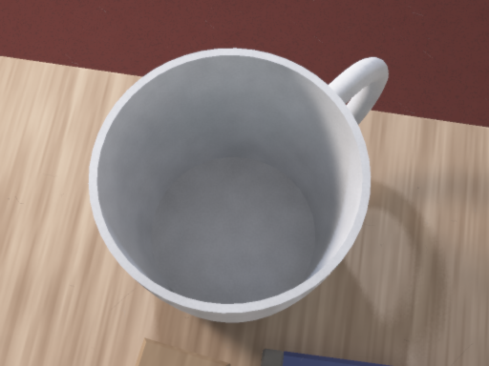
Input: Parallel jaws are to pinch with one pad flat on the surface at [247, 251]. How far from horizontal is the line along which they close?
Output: 90 degrees
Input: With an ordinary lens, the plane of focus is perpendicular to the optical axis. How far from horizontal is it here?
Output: 19 degrees
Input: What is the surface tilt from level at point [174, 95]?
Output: 86 degrees
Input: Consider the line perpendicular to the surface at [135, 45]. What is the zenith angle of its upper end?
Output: 0 degrees
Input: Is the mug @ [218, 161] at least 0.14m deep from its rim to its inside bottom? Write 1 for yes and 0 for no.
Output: 0
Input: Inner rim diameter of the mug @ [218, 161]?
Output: 0.09m
